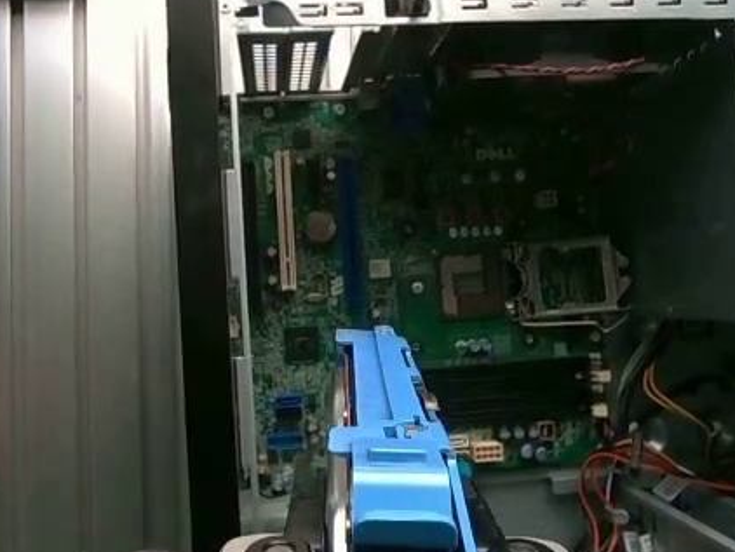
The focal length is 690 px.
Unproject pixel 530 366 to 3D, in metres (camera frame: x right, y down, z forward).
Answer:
(0.104, 0.058, 0.450)

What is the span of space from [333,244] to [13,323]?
0.209 m

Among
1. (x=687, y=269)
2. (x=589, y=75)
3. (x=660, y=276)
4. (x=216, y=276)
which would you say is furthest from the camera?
(x=660, y=276)

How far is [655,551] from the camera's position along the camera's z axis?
16.34 inches

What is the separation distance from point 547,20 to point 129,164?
275 millimetres

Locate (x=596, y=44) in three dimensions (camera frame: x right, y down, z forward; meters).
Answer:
(0.104, -0.105, 0.311)

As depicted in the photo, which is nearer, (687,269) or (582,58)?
(582,58)

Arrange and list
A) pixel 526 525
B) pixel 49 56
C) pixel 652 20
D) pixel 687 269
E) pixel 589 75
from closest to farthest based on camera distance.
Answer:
1. pixel 652 20
2. pixel 589 75
3. pixel 687 269
4. pixel 49 56
5. pixel 526 525

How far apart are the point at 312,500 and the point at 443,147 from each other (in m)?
0.339

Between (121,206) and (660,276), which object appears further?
(121,206)

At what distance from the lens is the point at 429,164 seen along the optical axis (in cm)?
44.7

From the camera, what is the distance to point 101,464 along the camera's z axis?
434 millimetres

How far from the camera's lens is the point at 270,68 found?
379 millimetres

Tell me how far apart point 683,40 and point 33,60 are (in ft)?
1.261

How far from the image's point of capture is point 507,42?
307mm

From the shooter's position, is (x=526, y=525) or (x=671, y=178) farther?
(x=526, y=525)

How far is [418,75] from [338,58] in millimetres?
48

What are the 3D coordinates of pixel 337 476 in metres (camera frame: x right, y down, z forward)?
(-0.006, 0.040, 0.139)

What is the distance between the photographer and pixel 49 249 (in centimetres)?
43.1

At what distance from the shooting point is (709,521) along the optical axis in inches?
16.91

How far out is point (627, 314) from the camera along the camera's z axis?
440 mm

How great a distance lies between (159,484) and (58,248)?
0.164 metres

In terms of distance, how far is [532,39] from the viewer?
1.005 feet
